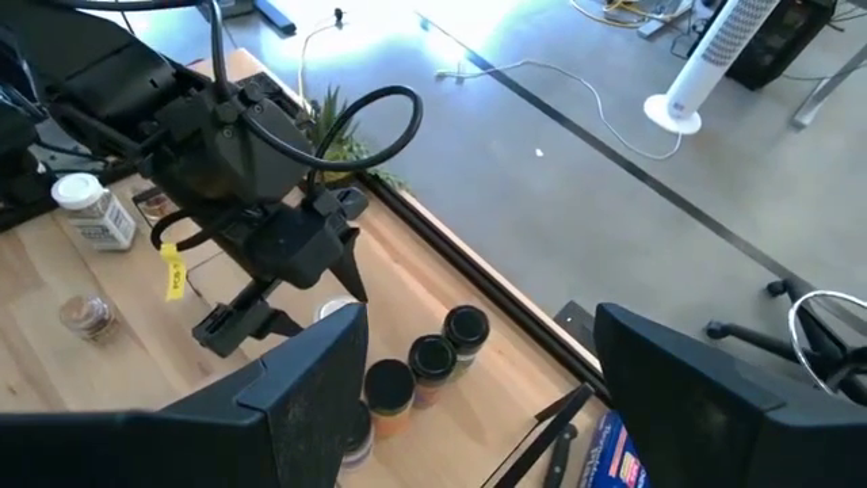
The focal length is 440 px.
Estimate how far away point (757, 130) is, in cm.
229.8
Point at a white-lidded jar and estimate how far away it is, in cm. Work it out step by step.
Position in the image: (98, 216)
Edges: (78, 229), (113, 194)
Apparent span = √((113 − 78)² + (229 − 194)²) = 49 px
True span ≈ 5.7 cm
Depth = focal length × true span ÷ apparent span = 440 × 5.7 ÷ 49 = 51.2 cm
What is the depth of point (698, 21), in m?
2.836
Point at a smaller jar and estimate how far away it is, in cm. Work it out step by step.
Position in the image: (88, 319)
Edges: (71, 299), (106, 334)
Apparent span = √((106 − 71)² + (334 − 299)²) = 49 px
True span ≈ 5.4 cm
Depth = focal length × true span ÷ apparent span = 440 × 5.4 ÷ 49 = 48.5 cm
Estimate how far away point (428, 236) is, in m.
0.646
